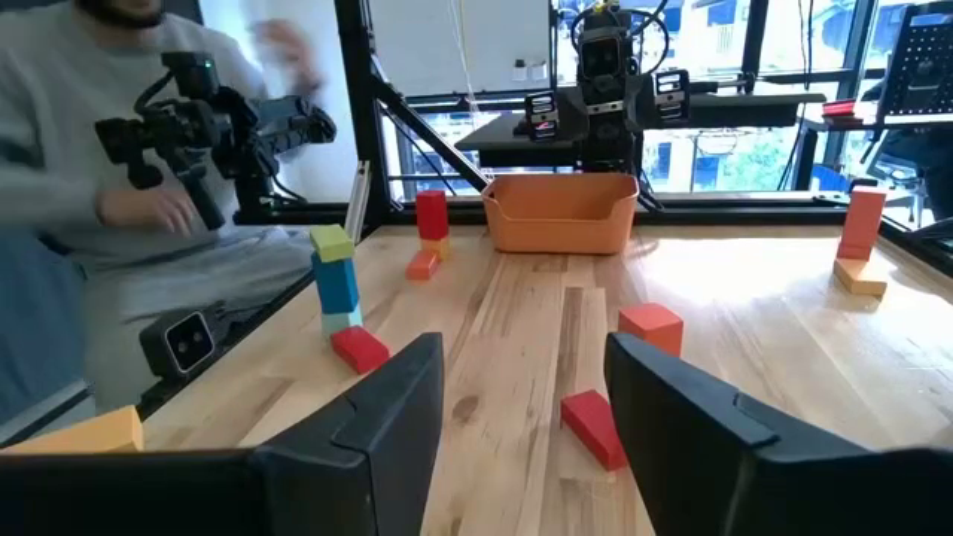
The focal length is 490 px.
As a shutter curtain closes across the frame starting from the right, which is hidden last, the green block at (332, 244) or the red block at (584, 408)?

the green block

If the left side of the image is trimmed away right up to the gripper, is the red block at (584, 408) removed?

no

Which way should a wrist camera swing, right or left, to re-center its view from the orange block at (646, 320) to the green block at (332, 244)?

left

